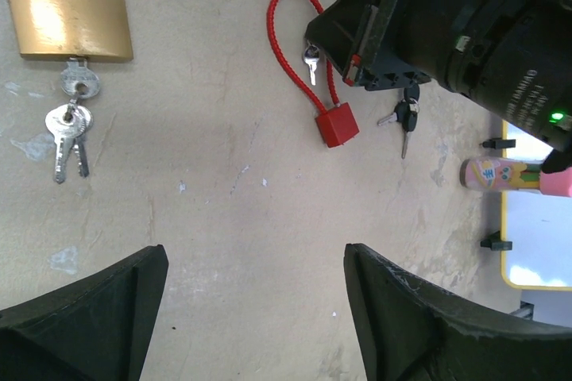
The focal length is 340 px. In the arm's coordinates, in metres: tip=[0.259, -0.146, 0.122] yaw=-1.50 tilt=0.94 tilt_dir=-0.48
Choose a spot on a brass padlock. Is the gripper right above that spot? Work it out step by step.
Brass padlock: at (67, 28)
Where the gripper would land: (169, 219)
Gap right in the image ~ -0.060 m
Gap up in the image ~ 0.111 m
Image right, in the arm's axes = (cos(yaw), sin(yaw)) = (cos(-1.50), sin(-1.50)) = (0.071, -0.997)
Image up, in the arm's axes = (-sin(yaw), cos(yaw)) = (0.997, 0.071)
Move = gap right * image right + gap up * image up = -0.060 * (0.071, -0.997) + 0.111 * (0.997, 0.071) = (0.106, 0.068) m
Goal = tip + move = (0.259, -0.146) + (0.106, 0.068) = (0.365, -0.078) m
Distance to move = sqrt(0.106**2 + 0.068**2) = 0.126 m
Lined up (within 0.02 m)? 0.126 >= 0.02, so no
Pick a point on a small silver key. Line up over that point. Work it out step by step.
Small silver key: at (80, 83)
Where the gripper would land: (169, 219)
Gap right in the image ~ -0.054 m
Gap up in the image ~ 0.084 m
Image right, in the arm's axes = (cos(yaw), sin(yaw)) = (cos(-1.50), sin(-1.50)) = (0.071, -0.997)
Image up, in the arm's axes = (-sin(yaw), cos(yaw)) = (0.997, 0.071)
Move = gap right * image right + gap up * image up = -0.054 * (0.071, -0.997) + 0.084 * (0.997, 0.071) = (0.080, 0.060) m
Goal = tip + move = (0.259, -0.146) + (0.080, 0.060) = (0.339, -0.086) m
Distance to move = sqrt(0.080**2 + 0.060**2) = 0.100 m
Lined up already (within 0.02 m)? 0.100 >= 0.02, so no
